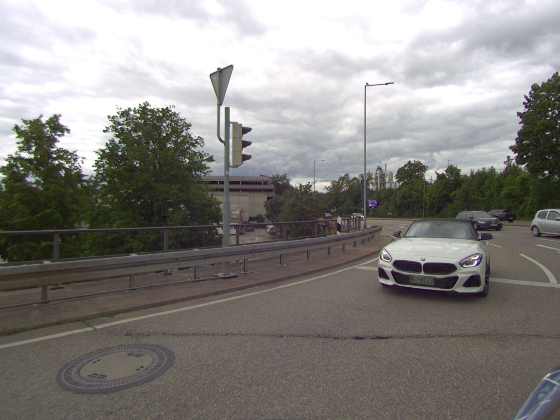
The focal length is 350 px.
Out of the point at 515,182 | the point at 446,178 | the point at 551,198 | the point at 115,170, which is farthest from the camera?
the point at 446,178

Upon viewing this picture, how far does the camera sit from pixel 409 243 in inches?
262

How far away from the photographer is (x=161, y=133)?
23.8m

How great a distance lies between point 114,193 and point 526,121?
142 ft

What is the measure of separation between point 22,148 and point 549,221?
103ft

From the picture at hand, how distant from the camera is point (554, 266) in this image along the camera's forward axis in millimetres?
8924

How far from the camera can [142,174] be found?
1907 centimetres

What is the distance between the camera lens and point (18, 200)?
66.0 feet

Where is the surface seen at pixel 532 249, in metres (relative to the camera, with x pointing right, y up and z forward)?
(9.15, -1.36, 12.74)

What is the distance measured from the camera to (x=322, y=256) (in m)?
10.6

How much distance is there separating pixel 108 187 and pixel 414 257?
18.5 m

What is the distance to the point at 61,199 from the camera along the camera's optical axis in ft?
71.8

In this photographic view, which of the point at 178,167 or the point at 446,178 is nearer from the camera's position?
the point at 178,167

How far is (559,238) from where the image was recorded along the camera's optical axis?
53.0ft

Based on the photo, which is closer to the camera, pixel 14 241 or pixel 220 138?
pixel 220 138

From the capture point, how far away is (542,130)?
116 ft

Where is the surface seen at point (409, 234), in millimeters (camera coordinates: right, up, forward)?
(3026, -547, 8175)

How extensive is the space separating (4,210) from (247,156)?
19.1 metres

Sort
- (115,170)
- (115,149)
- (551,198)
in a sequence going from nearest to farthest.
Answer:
(115,170)
(115,149)
(551,198)

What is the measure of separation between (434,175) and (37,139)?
226 feet

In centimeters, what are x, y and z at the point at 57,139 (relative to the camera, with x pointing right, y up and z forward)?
(-1521, 460, 2349)

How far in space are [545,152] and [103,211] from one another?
136ft

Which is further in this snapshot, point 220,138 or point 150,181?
point 150,181
